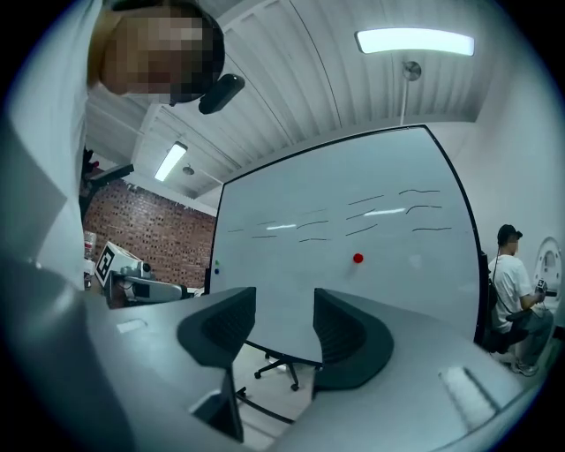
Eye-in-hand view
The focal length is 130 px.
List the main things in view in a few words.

whiteboard, gripper jaws, two people, ceiling lights, brick wall

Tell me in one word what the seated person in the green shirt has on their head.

Cap (the shirt is white)

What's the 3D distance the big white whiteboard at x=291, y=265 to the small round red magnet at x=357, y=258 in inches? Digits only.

8.6

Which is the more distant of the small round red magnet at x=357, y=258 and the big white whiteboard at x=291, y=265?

big white whiteboard

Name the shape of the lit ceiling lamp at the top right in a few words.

long rounded rectangle

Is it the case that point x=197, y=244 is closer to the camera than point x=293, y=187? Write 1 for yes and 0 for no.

0

